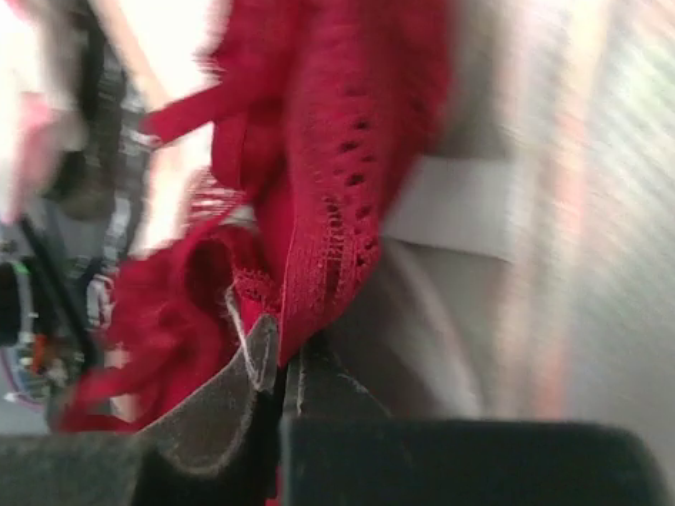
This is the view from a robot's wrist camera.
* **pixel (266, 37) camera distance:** 151 millimeters
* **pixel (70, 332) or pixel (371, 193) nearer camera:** pixel (371, 193)
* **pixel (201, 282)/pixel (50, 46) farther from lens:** pixel (50, 46)
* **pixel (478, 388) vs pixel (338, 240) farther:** pixel (478, 388)
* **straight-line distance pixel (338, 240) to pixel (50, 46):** 281 millimeters
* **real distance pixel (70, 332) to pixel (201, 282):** 259 millimeters
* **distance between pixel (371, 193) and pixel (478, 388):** 61 millimeters
